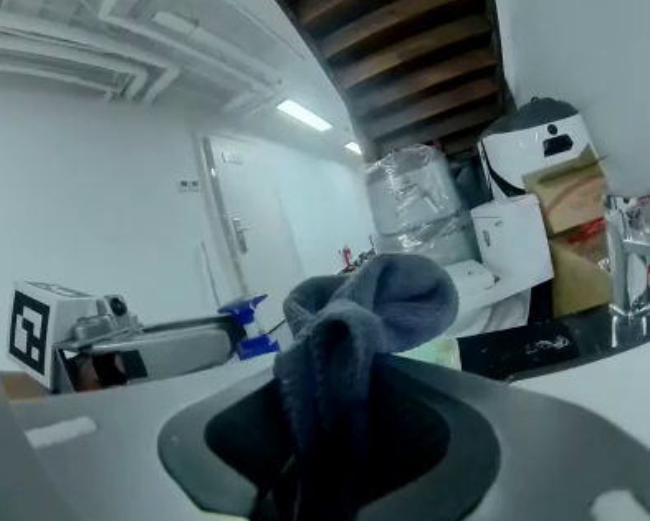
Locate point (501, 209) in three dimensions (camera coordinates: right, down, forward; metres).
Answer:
(0.645, -0.173, 0.776)

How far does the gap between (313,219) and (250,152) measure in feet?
4.170

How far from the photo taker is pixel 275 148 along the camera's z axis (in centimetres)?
301.4

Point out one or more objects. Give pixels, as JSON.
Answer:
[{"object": "cloth", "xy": [351, 343]}]

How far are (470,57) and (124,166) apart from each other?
104.06 inches

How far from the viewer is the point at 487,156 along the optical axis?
113.6 centimetres

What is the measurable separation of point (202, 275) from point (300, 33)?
73.79 inches

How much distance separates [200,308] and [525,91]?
2.947 m

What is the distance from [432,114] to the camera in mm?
1745

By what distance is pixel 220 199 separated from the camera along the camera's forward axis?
2.128 metres

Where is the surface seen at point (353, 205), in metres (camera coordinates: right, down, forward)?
(0.558, -1.086, 4.870)

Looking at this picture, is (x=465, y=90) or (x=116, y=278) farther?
(x=465, y=90)

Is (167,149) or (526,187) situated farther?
(167,149)

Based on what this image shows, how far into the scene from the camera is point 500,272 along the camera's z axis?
0.872 m

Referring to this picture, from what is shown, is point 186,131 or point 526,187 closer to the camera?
point 526,187

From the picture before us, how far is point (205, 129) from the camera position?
2.110 m

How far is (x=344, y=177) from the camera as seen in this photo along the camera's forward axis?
4.801 m

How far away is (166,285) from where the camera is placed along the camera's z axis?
5.301 ft
